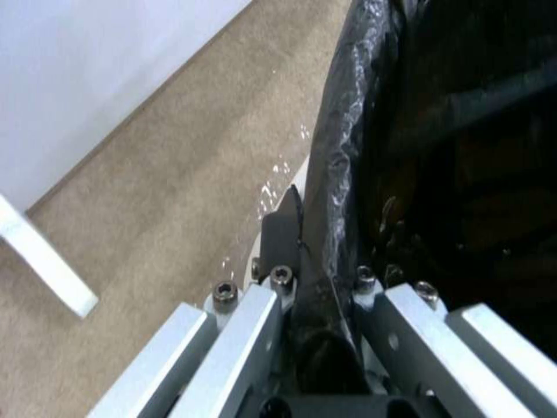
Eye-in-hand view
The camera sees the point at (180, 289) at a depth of 15.7 inches.
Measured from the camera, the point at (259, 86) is 22.0 inches away.
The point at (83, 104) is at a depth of 14.6 inches.
